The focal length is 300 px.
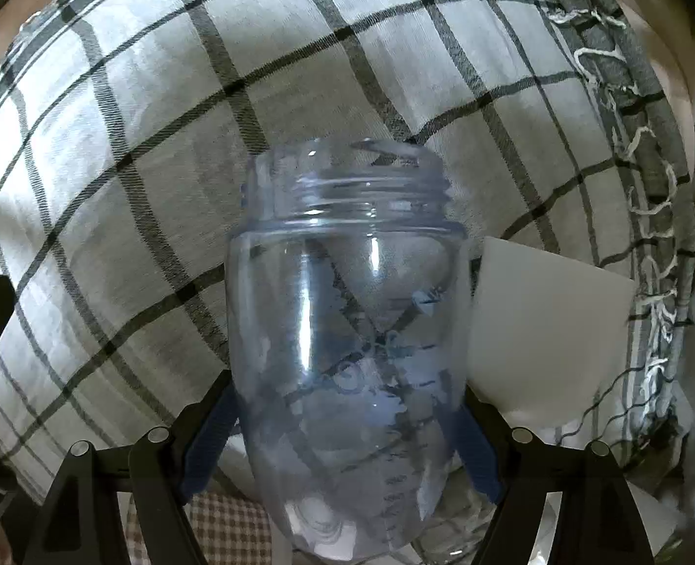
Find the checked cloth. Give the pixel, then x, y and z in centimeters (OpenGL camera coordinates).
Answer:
[162,153], at (-7.0, 5.0, -9.2)

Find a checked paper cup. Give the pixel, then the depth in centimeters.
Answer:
[226, 540], 8.7 centimeters

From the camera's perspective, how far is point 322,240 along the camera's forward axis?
0.064 metres

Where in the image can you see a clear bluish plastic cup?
(348, 349)

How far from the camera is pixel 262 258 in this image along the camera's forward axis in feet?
0.218

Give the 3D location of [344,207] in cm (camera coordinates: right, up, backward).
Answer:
(-0.1, 1.6, -6.4)

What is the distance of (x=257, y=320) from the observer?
6.8cm

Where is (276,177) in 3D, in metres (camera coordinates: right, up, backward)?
(-0.016, 0.025, -0.066)

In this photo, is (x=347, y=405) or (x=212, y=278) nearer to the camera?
(x=347, y=405)

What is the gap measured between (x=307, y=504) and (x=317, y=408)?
0.035 metres

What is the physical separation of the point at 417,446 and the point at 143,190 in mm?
127

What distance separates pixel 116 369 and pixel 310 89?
0.474 feet

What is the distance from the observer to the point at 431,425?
0.069 meters

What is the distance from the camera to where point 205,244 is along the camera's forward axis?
10.2 cm

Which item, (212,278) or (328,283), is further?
(212,278)

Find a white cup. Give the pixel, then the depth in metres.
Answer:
(544, 334), 0.076 metres

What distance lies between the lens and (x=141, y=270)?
0.098 meters

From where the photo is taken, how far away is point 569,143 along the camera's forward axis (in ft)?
0.402

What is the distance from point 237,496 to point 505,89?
254 millimetres

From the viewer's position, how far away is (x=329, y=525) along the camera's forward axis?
6.9 centimetres
